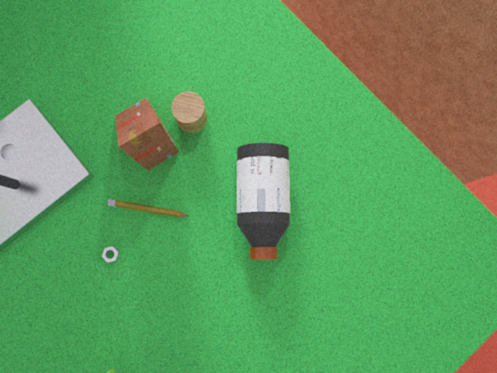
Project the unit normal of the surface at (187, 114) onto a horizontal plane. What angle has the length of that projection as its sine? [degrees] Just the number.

0

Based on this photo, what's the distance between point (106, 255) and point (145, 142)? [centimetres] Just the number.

15.2

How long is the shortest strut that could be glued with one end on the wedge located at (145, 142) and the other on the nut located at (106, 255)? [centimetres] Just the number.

9.5

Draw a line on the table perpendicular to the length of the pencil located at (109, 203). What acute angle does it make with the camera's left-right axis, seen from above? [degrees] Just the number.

82

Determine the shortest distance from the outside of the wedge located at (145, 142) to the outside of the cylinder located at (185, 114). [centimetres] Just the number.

1.6

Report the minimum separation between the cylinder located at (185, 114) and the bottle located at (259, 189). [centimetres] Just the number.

5.2

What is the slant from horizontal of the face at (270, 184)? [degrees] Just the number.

14

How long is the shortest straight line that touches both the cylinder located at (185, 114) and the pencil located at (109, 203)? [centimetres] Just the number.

9.4

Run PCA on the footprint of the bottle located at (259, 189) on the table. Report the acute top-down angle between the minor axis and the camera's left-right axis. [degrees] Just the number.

2

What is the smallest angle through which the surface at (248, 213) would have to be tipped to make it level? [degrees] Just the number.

36

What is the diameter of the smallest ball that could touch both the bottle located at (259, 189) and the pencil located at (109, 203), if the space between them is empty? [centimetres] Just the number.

5.9

